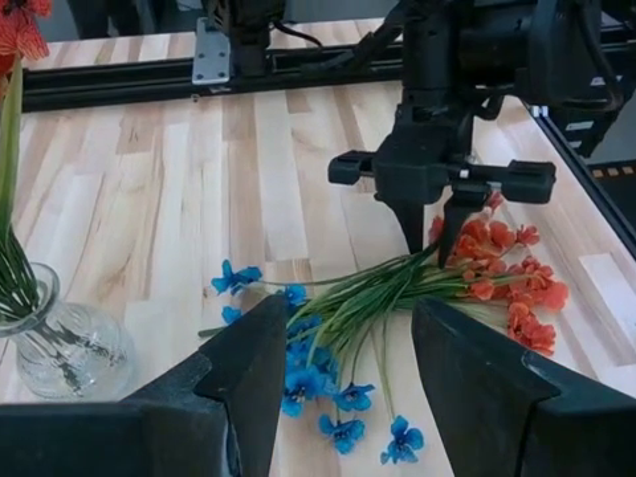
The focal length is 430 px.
is the surface at (622, 432) further away than 6.8 centimeters from cam
[A] Yes [B] No
B

I want to know how far the surface at (58, 170) is from the surface at (535, 72).
[A] 28.4 centimeters [B] 15.8 centimeters [C] 51.0 centimeters [D] 91.4 centimeters
C

I want to know how far the surface at (58, 170) is from the camera.
[A] 150.7 centimeters [B] 51.0 centimeters [C] 87.6 centimeters
B

Estimate the distance between the camera and the surface at (280, 56).
[A] 62.1 centimeters [B] 33.4 centimeters
A

